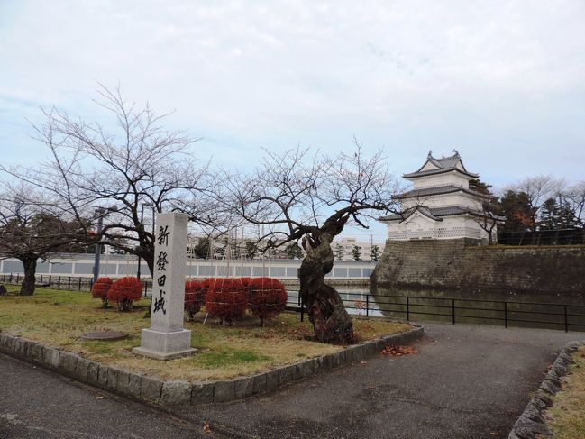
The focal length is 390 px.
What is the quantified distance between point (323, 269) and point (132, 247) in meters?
6.84

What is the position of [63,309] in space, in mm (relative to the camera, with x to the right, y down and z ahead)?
(-7248, 2857, 12398)

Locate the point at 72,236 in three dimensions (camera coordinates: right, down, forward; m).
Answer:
(-5.52, 0.43, 9.83)

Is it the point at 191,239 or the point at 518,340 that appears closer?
the point at 518,340

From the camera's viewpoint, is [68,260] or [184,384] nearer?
[184,384]

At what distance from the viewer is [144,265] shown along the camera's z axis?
110 feet

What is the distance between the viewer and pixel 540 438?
12.3 ft

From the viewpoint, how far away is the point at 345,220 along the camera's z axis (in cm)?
924

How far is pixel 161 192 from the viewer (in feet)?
35.6

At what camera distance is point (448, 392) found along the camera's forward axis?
547 centimetres

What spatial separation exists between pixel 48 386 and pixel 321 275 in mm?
5086

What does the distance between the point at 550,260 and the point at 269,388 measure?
3240 centimetres

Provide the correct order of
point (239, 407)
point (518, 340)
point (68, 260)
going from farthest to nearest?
point (68, 260)
point (518, 340)
point (239, 407)

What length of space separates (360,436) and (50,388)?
427 centimetres

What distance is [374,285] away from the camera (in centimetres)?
3921

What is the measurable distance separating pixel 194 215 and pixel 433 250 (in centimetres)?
3078

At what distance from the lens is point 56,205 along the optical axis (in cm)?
944

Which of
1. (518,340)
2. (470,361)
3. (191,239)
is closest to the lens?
(470,361)

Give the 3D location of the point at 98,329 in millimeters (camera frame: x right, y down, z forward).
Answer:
(-4437, 2520, 8965)

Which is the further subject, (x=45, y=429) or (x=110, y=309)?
(x=110, y=309)

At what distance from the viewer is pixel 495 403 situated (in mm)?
5059

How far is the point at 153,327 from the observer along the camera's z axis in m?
6.88

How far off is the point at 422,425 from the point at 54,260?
3010 centimetres
